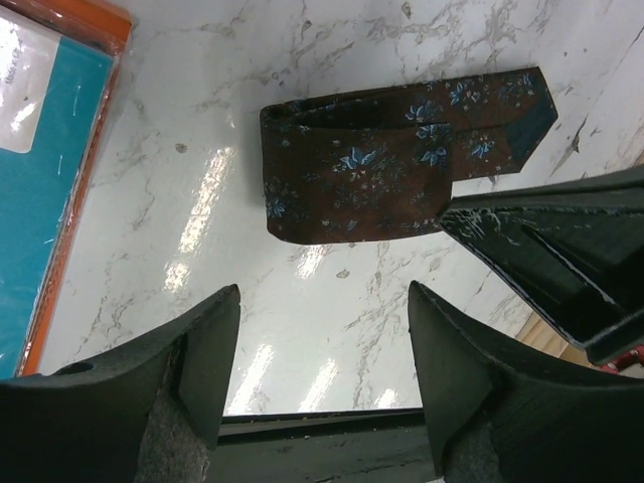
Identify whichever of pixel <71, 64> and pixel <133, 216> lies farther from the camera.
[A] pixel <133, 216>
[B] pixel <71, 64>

A

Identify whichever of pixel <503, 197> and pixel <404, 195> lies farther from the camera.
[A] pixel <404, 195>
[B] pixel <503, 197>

A

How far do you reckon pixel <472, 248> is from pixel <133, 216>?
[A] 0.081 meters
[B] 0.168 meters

B

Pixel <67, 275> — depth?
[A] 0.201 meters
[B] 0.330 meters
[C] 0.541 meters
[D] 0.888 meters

A

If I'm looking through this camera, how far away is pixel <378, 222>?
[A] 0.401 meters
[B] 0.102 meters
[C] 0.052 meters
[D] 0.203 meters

D

